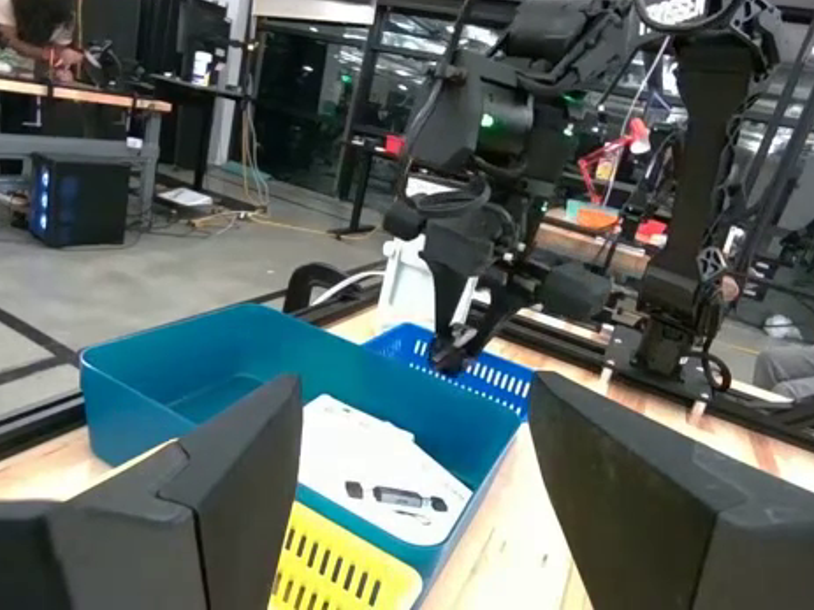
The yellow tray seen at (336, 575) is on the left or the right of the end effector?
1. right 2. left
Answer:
2
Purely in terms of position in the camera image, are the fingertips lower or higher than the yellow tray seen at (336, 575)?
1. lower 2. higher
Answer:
2
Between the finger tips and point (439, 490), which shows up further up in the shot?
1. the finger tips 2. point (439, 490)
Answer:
1
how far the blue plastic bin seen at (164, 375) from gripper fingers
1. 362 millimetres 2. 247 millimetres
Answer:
1
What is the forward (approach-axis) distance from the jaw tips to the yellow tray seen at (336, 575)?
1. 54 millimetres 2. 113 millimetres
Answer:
2
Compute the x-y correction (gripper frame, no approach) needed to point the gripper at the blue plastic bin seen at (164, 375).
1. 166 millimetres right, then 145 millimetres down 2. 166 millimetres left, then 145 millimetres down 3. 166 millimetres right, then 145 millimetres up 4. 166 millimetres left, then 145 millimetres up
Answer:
2
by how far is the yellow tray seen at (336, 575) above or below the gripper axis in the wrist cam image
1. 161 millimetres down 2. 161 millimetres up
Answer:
1
